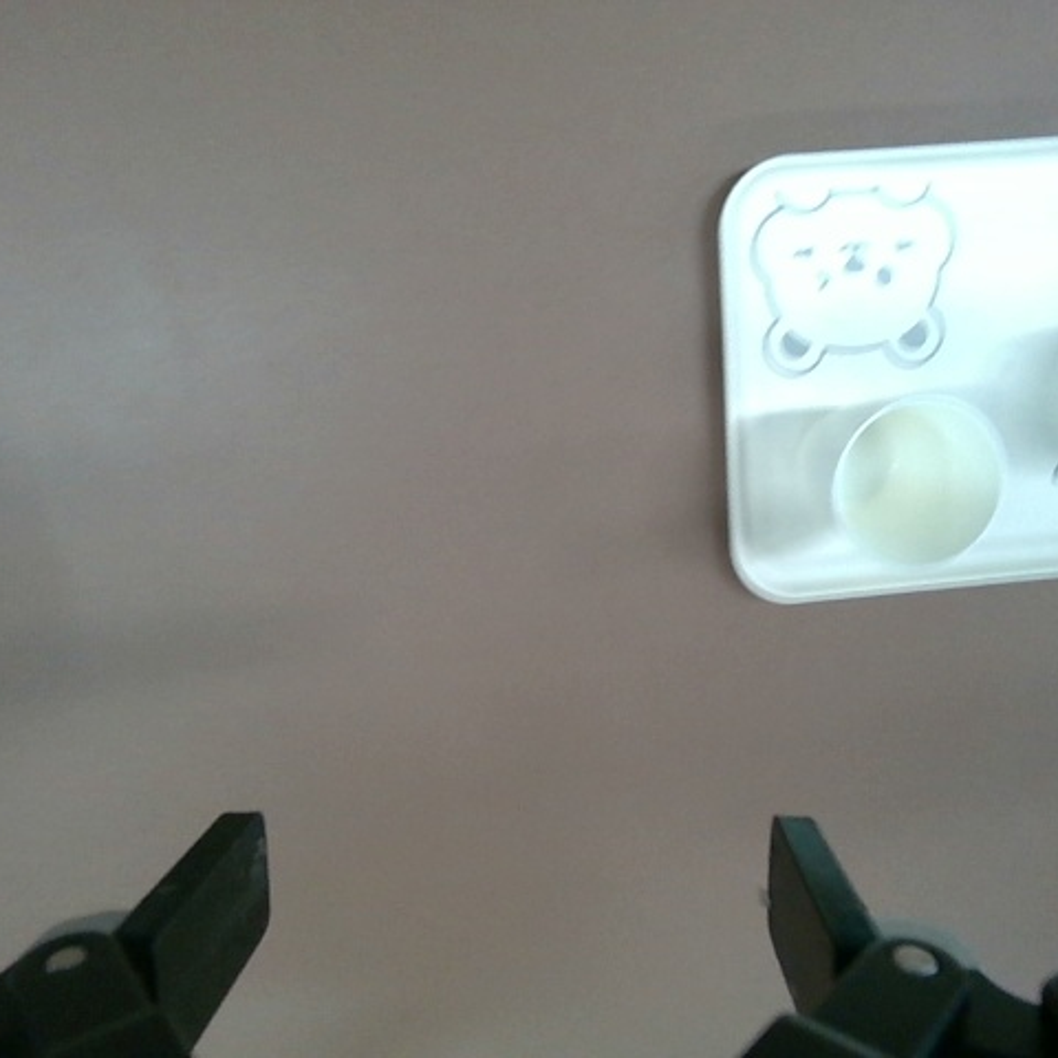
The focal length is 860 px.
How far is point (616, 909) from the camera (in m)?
0.499
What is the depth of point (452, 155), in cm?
40.6
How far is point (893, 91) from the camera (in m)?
0.411
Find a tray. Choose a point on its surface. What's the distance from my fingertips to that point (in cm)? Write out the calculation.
Where the fingertips would meet: pixel (517, 861), depth ≈ 16.4 cm
Tray: pixel (1003, 219), depth ≈ 42.5 cm
Ahead = object depth − fingertip depth = 42.5 − 16.4 = 26.1 cm
Right of the fingertips ≈ 22.7 cm
Down from the fingertips ≈ -22.3 cm
Distance = √(ahead² + right² + down²) = √(26.1² + 22.7² + (-22.3)²) = 41.2 cm
